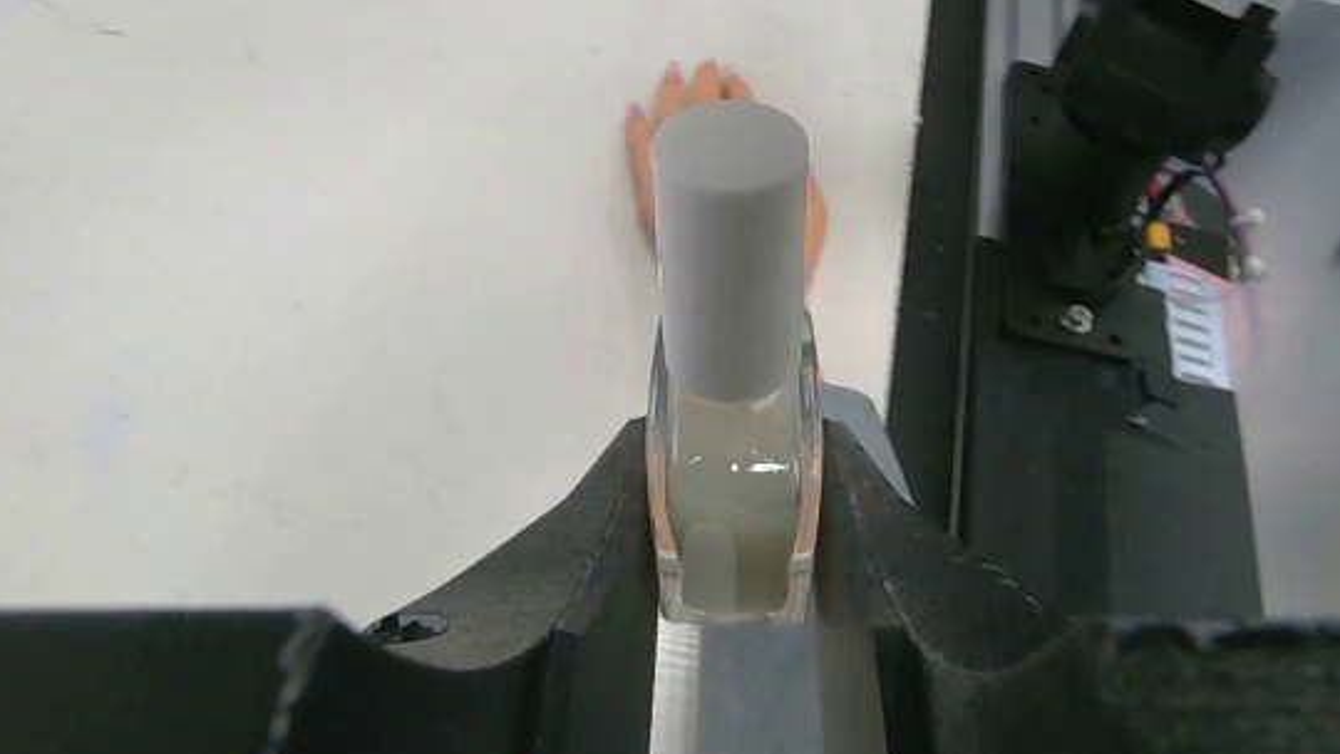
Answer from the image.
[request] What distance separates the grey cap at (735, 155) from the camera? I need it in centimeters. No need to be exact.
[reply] 9
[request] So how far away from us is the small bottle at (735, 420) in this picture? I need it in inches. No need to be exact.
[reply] 4
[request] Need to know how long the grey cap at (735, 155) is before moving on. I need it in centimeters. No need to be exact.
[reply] 3
